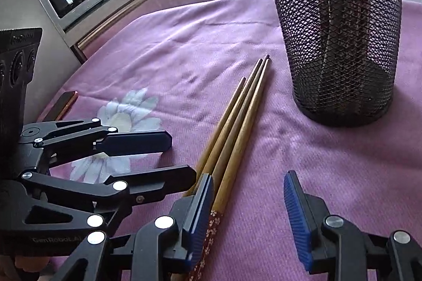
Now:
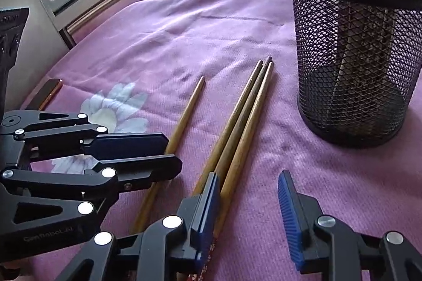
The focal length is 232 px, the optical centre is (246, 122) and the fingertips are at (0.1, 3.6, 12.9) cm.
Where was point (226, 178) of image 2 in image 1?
[229, 162]
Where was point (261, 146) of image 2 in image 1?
[260, 132]
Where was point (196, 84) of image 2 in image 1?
[202, 85]
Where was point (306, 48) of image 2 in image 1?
[292, 43]
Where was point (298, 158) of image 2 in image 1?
[294, 139]
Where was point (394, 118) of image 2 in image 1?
[380, 96]
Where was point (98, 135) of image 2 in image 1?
[108, 134]
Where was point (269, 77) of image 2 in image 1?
[267, 72]
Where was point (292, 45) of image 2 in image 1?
[283, 42]
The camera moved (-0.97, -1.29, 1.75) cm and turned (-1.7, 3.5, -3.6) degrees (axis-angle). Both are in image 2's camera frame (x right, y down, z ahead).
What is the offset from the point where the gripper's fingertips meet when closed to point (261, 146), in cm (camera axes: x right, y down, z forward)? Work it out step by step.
In image 1: (260, 132)
Lens distortion: small
With the camera's turn undone = (260, 132) rotated by (1.7, -3.5, 3.6) degrees = (245, 126)
Disparity in y = 126 - 146 = -20 px
Pixels from centre = 126 - 122 = 4 px
Depth = (focal length × move down - pixels from centre × move ahead) / disparity = (232 × (-1.29) - 4 × 1.75) / (-20) = (-299.28 - 7) / (-20) = -306.28 / (-20) = 15.3 cm
Right of the camera = (x - centre x) × depth / focal length = (261 - 246) × 15.3 / 232 = 1.0 cm
Down from the camera = (y - centre y) × depth / focal length = (146 - 122) × 15.3 / 232 = 1.6 cm
Offset = (right, down, depth) - fingertips = (1.0, 1.6, 15.3) - (0.1, 3.6, 12.9) = (0.9, -2.0, 2.4) cm
Between the fingers? no
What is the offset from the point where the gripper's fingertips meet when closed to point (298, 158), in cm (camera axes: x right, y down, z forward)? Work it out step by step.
In image 1: (294, 139)
Lens distortion: small
With the camera's turn undone = (294, 139) rotated by (1.7, -3.5, 3.6) degrees = (278, 134)
Disparity in y = 134 - 158 = -24 px
Pixels from centre = 134 - 122 = 12 px
Depth = (focal length × move down - pixels from centre × move ahead) / disparity = (232 × (-1.29) - 12 × 1.75) / (-24) = (-299.28 - 21) / (-24) = -320.28 / (-24) = 13.3 cm
Right of the camera = (x - centre x) × depth / focal length = (298 - 246) × 13.3 / 232 = 3.0 cm
Down from the camera = (y - centre y) × depth / focal length = (158 - 122) × 13.3 / 232 = 2.1 cm
Offset = (right, down, depth) - fingertips = (3.0, 2.1, 13.3) - (0.1, 3.6, 12.9) = (2.9, -1.5, 0.4) cm
Between the fingers? maybe
